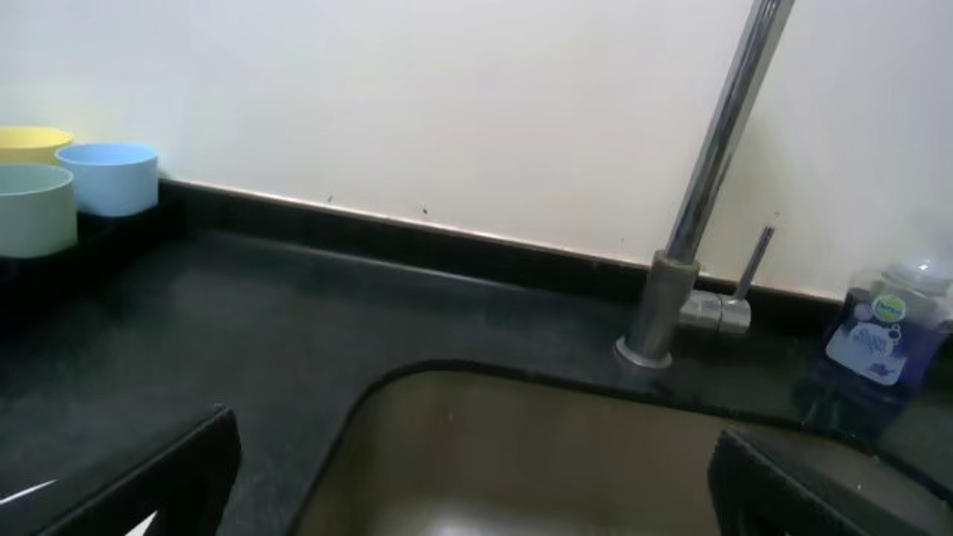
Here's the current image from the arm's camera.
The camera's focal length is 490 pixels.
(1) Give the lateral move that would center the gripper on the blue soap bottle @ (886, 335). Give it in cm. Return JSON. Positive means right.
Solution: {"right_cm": 32.7}
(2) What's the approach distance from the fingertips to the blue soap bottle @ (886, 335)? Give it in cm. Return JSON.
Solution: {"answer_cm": 25.6}
